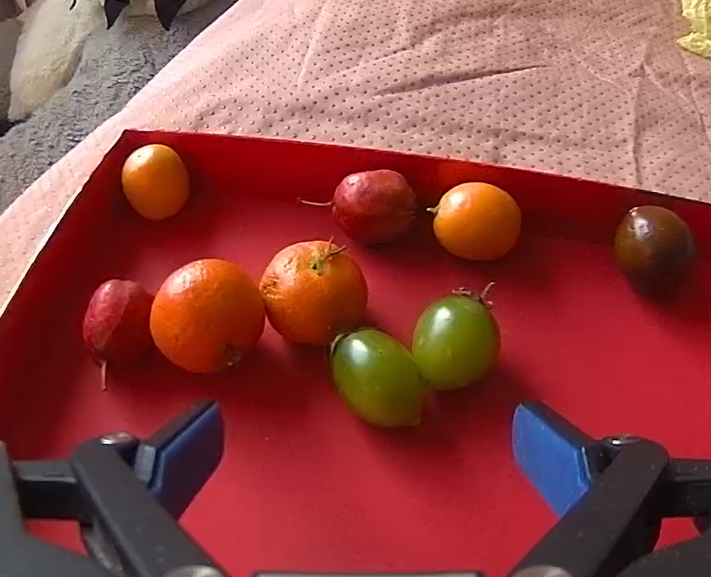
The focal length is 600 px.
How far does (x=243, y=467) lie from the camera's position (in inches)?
7.71

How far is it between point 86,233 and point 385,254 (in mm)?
130

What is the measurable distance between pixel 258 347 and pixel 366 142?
0.13 meters

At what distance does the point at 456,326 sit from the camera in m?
0.20

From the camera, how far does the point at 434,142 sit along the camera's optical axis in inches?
11.99

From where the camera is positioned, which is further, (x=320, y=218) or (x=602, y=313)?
(x=320, y=218)

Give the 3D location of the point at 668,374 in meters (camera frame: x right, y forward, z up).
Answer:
(0.127, 0.219, -0.036)

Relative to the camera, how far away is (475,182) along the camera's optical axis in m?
0.25

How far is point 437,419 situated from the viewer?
209mm

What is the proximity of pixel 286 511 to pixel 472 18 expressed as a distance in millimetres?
338

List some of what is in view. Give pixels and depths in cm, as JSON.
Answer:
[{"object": "dark tomato", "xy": [652, 251], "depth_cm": 22.2}, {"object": "red tray", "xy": [600, 349], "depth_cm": 22.6}]

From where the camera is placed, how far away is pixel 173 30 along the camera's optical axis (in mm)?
701

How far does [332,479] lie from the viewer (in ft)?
0.64

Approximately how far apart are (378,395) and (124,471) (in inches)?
4.48

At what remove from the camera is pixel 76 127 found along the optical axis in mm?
655

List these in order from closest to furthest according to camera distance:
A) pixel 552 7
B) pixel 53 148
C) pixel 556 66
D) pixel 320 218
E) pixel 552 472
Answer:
pixel 552 472, pixel 320 218, pixel 556 66, pixel 552 7, pixel 53 148

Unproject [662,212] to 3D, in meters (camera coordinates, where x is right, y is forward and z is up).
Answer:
(0.129, 0.227, 0.031)

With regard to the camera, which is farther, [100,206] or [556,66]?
[556,66]
